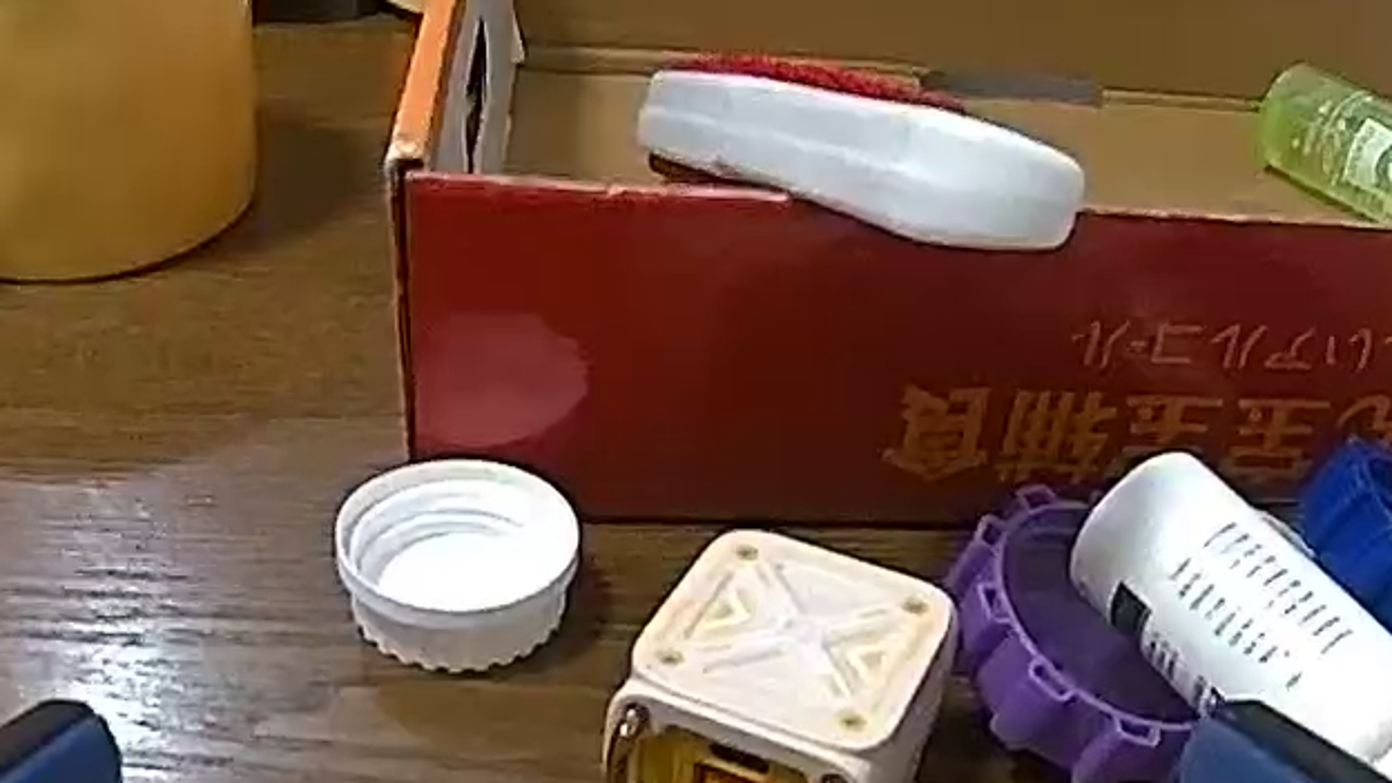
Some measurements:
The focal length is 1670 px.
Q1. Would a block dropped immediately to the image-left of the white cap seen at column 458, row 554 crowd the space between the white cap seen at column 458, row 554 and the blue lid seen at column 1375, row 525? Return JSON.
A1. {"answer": "no"}

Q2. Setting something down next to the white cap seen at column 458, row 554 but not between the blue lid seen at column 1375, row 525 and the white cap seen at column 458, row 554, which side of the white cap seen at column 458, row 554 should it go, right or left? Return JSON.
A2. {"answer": "left"}

